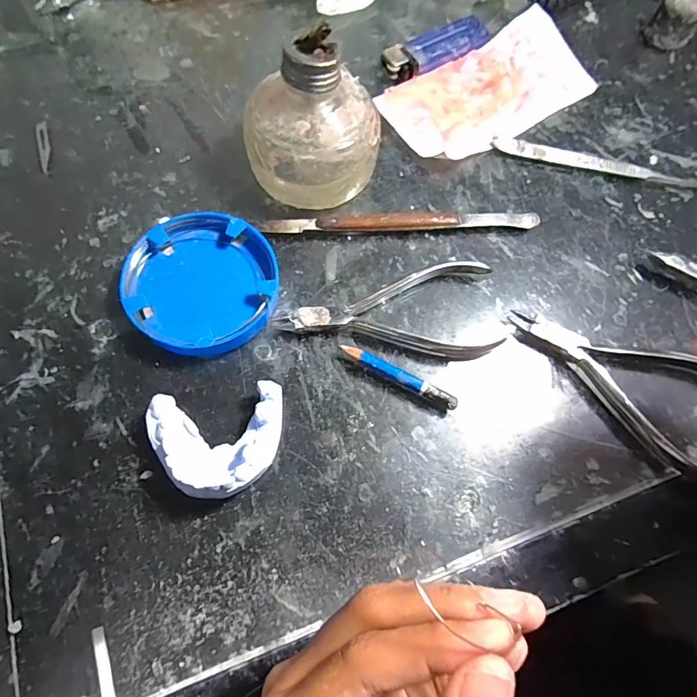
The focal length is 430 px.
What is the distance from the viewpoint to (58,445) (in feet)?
0.689

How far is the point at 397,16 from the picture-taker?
32.4 centimetres

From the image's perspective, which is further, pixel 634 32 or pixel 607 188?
pixel 634 32

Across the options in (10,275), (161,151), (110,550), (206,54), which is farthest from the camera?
(206,54)

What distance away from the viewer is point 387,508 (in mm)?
209

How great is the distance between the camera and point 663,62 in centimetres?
32.0

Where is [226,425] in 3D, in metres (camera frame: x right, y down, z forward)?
(-0.061, 0.039, 0.219)

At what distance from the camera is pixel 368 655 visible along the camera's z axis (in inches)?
4.69

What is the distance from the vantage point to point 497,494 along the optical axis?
213 millimetres

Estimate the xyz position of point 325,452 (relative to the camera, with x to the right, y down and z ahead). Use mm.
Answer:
(-11, 52, 216)

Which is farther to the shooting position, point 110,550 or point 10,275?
point 10,275

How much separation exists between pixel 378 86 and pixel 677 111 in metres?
0.210

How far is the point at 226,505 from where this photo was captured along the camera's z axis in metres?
0.206

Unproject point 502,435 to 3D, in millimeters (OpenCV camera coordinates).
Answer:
(79, 45, 222)

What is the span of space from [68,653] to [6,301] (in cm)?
17.5

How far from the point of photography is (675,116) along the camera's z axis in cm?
30.1

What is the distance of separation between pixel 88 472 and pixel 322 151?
19.5 centimetres

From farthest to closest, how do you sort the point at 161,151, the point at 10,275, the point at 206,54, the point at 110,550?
the point at 206,54 → the point at 161,151 → the point at 10,275 → the point at 110,550

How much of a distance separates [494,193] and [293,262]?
135 millimetres

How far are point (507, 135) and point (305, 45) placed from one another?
0.148 meters

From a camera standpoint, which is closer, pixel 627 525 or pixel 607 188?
pixel 627 525

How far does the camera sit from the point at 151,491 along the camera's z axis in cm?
20.4

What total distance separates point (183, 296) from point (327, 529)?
0.142 meters
